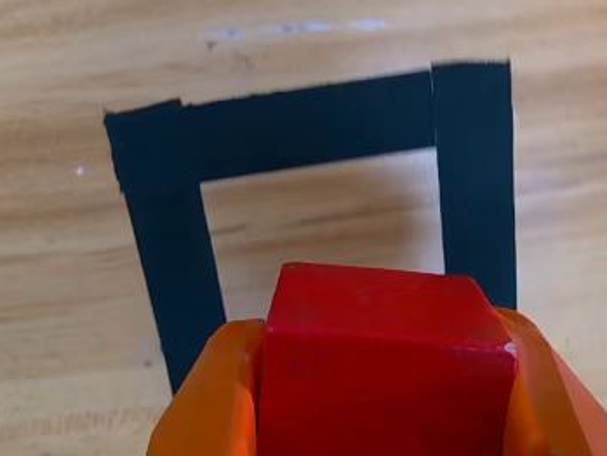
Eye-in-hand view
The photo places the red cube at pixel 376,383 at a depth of 4.3 inches.
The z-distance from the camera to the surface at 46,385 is 7.7 inches.
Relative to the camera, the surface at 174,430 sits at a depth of 4.1 inches.
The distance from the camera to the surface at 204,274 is 7.4 inches.
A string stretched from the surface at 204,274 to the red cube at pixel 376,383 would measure 3.5 inches.
